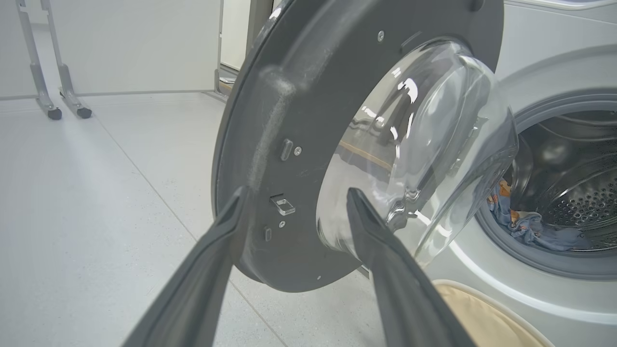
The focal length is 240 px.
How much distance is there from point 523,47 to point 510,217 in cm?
35.3

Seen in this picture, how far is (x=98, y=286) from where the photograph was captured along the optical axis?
0.516 meters

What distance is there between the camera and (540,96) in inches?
15.07

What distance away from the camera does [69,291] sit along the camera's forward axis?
0.486 m

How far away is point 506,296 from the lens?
0.475 metres

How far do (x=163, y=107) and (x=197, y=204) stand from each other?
3.509 ft

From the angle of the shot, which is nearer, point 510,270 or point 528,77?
point 528,77

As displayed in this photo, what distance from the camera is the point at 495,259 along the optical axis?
1.619 feet

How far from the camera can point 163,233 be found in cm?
69.7

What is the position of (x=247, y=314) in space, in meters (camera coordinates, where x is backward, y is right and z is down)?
(-0.553, -0.143, 0.352)

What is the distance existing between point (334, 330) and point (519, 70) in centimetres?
65.8

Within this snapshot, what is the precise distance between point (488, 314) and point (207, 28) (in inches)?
82.19

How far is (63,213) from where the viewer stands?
2.135 feet

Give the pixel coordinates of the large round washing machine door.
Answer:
[308, 97]

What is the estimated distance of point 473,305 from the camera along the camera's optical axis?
50.0 cm

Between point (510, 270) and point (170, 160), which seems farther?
point (170, 160)

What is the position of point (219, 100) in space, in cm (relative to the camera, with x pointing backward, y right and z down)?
(-198.1, -74.4, -56.5)
